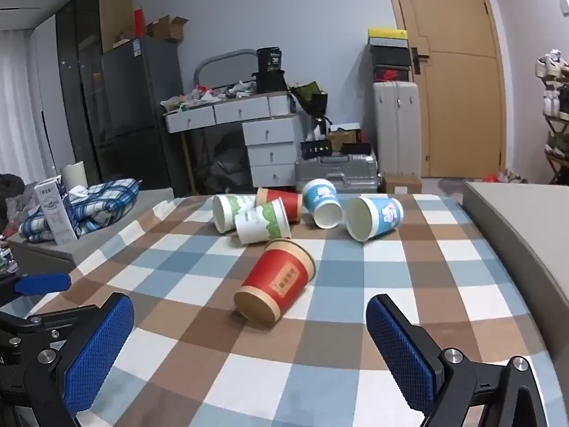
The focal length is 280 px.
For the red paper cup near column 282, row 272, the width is 57 millimetres.
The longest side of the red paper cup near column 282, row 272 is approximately 101 millimetres.
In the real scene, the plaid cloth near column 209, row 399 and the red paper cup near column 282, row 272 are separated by 149 millimetres, point to point.
